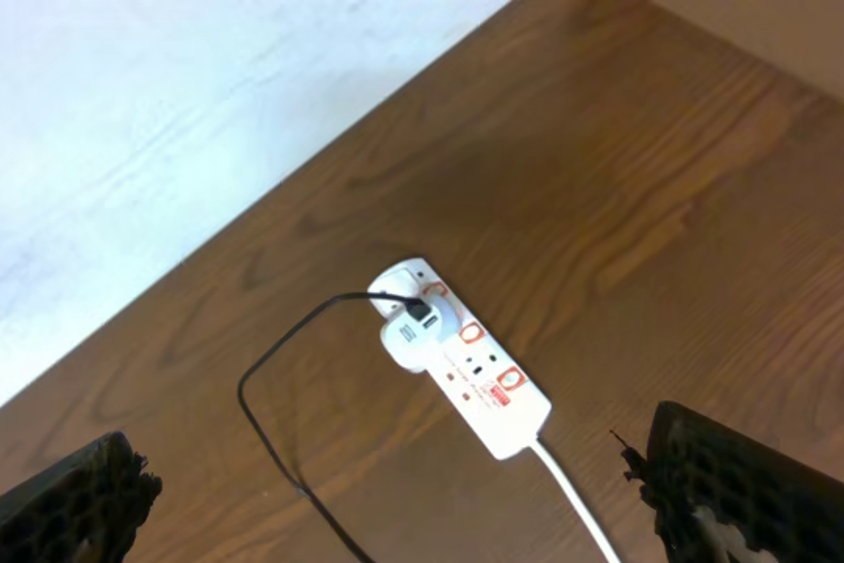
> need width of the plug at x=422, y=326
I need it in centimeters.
4.6 cm
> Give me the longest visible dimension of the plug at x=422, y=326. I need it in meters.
0.068 m
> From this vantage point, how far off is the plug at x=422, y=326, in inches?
17.5 in
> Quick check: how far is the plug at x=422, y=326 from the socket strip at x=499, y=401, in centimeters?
9.1 cm
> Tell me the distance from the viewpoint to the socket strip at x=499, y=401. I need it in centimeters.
43.3 cm
